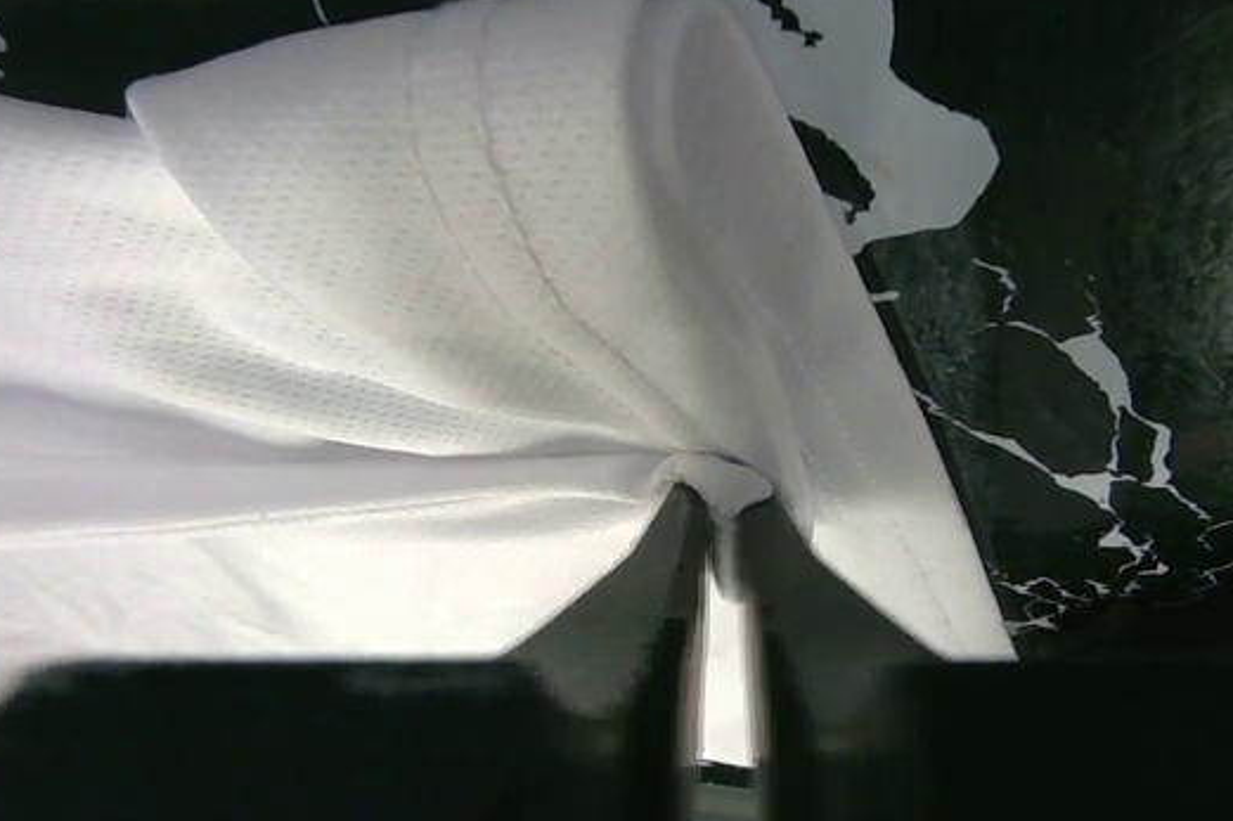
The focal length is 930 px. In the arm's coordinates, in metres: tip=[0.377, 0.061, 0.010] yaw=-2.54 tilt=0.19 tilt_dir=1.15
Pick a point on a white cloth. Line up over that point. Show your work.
White cloth: at (358, 339)
Spot straight below the gripper: (726, 477)
Error right in the picture ≈ -0.042 m
Error up in the picture ≈ 0.045 m
Picture right, in the arm's axes = (cos(yaw), sin(yaw)) = (cos(-2.54), sin(-2.54)) = (-0.824, -0.566)
Picture up, in the arm's axes = (-sin(yaw), cos(yaw)) = (0.566, -0.824)
Move = error right × picture right + error up × picture up = -0.042 × (-0.824, -0.566) + 0.045 × (0.566, -0.824) = (0.060, -0.013) m
Goal = tip + move = (0.377, 0.061) + (0.060, -0.013) = (0.437, 0.048) m
Distance to move = √(0.060² + (-0.013)²) = 0.061 m
Lined up before moving (within 0.02 m)? 0.061 ≥ 0.02, so no
